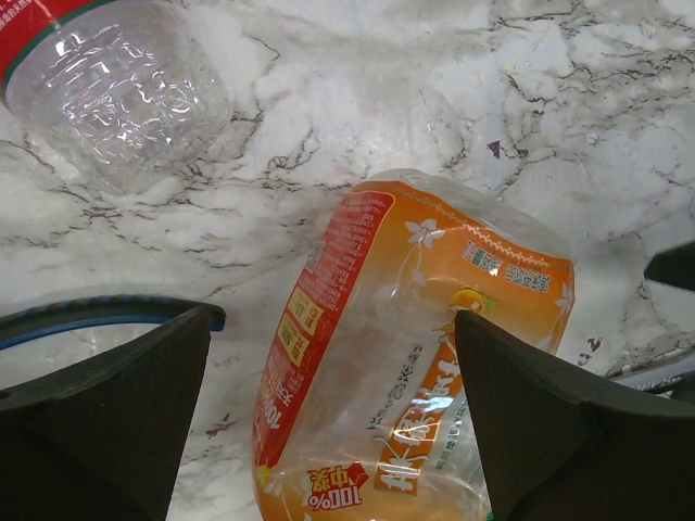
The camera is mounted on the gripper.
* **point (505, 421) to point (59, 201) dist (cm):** 18.8
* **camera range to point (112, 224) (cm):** 18.3
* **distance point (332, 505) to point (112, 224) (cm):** 14.6
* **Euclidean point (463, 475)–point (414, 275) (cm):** 9.2
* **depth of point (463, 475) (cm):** 17.4
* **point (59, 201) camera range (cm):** 17.7
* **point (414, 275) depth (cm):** 14.4
